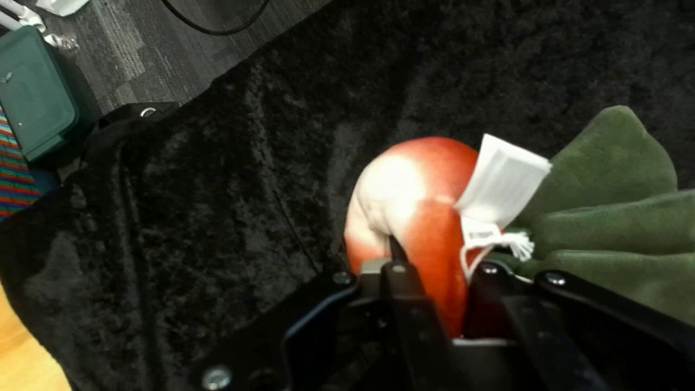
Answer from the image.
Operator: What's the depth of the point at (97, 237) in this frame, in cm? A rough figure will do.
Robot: Estimated at 23cm.
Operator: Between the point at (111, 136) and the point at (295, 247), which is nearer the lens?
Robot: The point at (295, 247) is in front.
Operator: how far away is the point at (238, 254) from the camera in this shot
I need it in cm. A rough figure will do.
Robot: I'd estimate 22cm.
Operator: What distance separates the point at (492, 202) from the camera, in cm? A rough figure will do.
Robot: The point at (492, 202) sits about 14cm away.
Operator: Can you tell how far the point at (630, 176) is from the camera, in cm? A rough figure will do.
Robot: About 19cm from the camera.
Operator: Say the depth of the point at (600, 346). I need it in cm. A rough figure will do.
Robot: About 11cm.
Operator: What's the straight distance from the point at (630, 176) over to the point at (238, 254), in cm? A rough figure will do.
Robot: 20cm or so.
